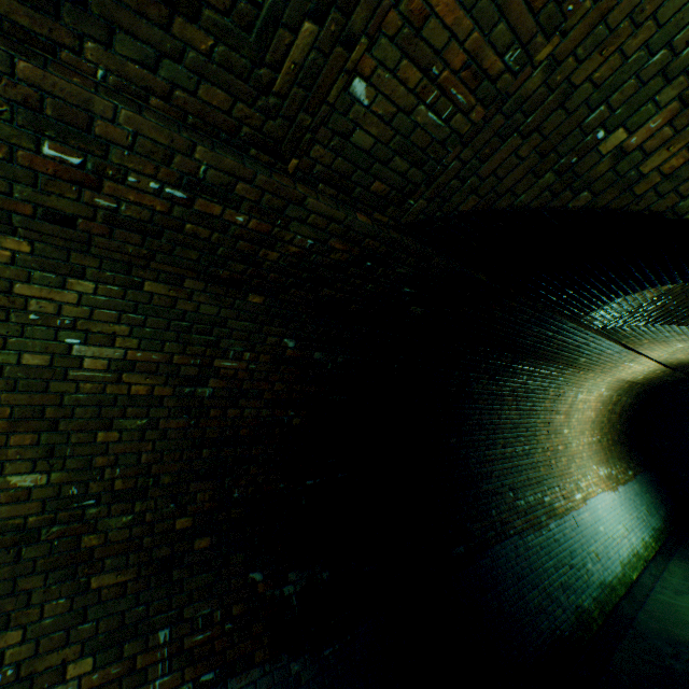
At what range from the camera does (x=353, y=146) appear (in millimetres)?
1957

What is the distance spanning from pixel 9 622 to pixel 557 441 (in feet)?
31.1

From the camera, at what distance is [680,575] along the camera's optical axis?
801 centimetres

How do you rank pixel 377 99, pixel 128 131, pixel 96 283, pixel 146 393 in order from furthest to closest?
pixel 146 393, pixel 96 283, pixel 377 99, pixel 128 131

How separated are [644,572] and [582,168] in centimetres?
981

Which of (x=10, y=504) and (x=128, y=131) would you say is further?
(x=10, y=504)

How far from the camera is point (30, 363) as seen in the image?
220 centimetres

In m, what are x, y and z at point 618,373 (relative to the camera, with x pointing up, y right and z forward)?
(-0.70, 6.75, 8.49)

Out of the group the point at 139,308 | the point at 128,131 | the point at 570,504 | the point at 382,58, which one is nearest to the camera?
the point at 128,131

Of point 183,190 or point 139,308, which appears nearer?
point 183,190

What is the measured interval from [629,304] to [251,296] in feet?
18.2

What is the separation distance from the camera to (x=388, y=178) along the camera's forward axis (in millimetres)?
2189

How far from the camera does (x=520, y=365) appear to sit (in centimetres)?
596

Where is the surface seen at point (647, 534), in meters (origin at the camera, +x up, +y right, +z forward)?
(-5.13, 8.18, 9.30)

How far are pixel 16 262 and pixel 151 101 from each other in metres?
1.21

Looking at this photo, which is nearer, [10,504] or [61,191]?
[61,191]

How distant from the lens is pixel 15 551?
2246 mm

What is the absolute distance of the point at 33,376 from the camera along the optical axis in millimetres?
2230

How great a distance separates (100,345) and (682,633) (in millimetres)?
9600

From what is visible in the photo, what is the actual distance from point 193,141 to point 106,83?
1.20 ft

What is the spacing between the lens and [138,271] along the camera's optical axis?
2227 mm

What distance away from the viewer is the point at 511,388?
6.30 metres

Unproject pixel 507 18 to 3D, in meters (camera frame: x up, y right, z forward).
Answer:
(1.54, 0.77, 1.63)
